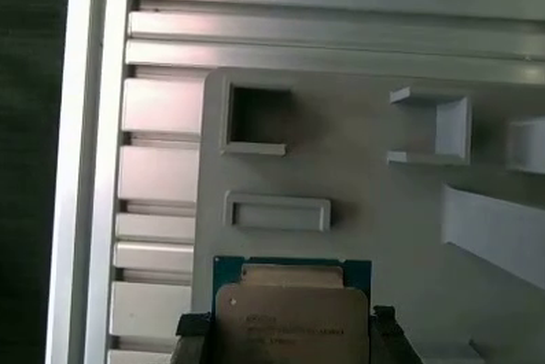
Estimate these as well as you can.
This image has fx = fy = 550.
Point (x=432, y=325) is 0.0 centimetres above the tabletop.
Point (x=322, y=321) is 16.4 centimetres above the tabletop.
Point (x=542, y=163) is 3.9 centimetres above the tabletop.
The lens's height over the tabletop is 31.8 centimetres.
